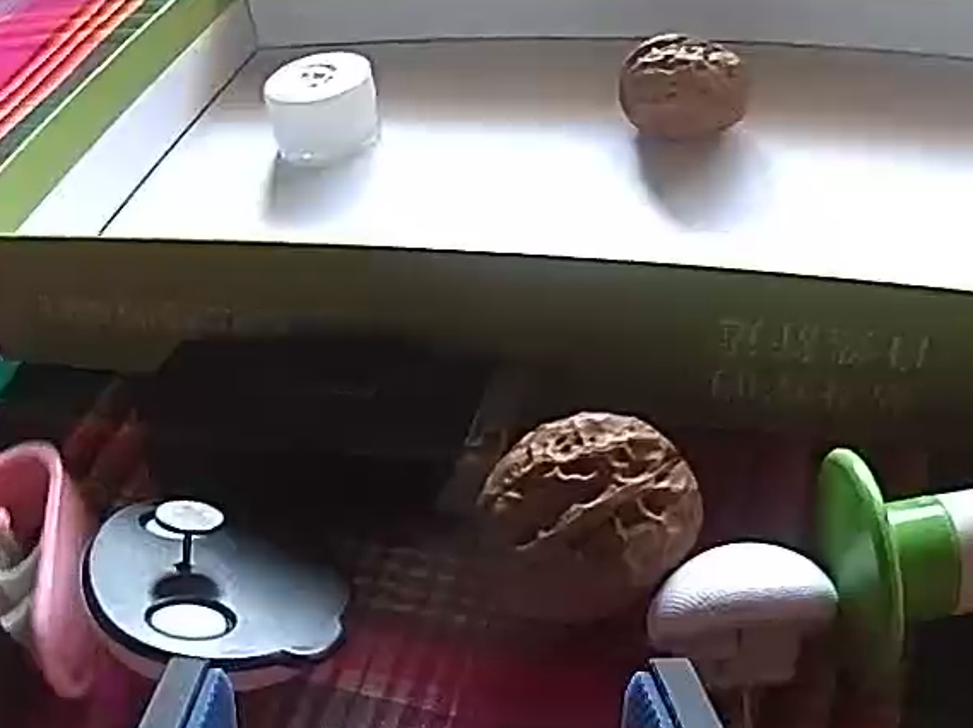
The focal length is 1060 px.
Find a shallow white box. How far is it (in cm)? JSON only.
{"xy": [565, 301], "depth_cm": 16.2}
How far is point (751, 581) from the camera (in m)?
0.128
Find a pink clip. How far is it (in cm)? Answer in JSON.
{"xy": [23, 575], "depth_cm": 16.1}
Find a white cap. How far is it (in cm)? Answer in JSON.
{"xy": [324, 105], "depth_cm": 24.3}
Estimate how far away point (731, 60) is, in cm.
21.9
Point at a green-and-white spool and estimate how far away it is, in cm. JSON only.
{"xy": [937, 547], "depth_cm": 12.3}
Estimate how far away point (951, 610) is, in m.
0.125
